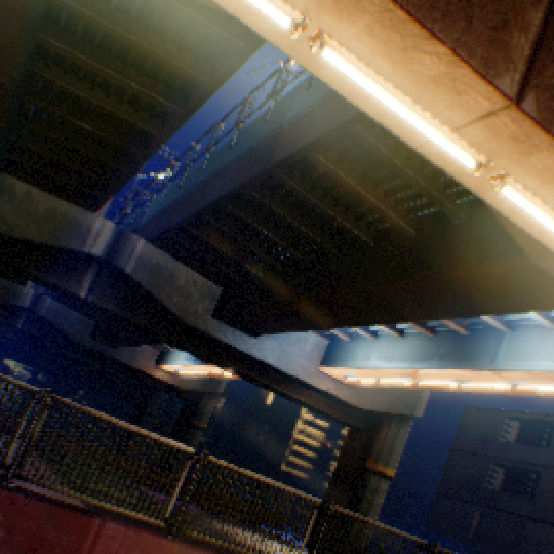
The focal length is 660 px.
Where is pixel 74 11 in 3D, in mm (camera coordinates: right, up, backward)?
(-3749, 4814, -13204)

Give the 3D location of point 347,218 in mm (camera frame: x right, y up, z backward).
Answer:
(1863, 1388, -17426)

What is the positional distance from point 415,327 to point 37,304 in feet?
113

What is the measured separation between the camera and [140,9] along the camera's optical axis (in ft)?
42.5

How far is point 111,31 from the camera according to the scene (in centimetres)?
1346

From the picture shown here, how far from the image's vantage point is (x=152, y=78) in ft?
50.8

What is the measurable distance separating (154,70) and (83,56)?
1509mm

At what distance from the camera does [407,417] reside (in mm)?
30961

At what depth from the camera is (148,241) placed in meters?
26.1

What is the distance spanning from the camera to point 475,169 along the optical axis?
7.36 meters

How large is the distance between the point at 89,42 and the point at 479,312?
1052 centimetres

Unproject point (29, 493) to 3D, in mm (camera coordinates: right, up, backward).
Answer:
(-3040, -2700, -7857)

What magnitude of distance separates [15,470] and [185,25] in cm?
888

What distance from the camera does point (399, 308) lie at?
57.3ft

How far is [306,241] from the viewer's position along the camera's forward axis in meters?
20.3

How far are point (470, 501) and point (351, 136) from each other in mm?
30952

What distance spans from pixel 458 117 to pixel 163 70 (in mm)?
9562

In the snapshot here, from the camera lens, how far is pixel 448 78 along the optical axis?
21.2 feet
